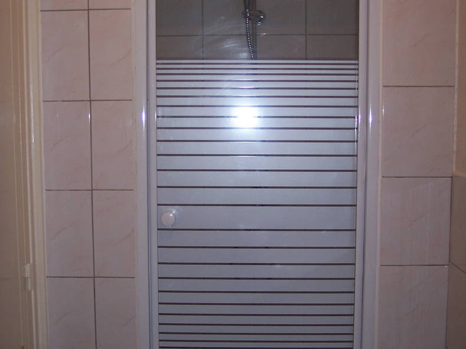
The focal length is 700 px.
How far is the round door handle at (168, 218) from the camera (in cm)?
196.5
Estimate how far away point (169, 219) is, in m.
1.949
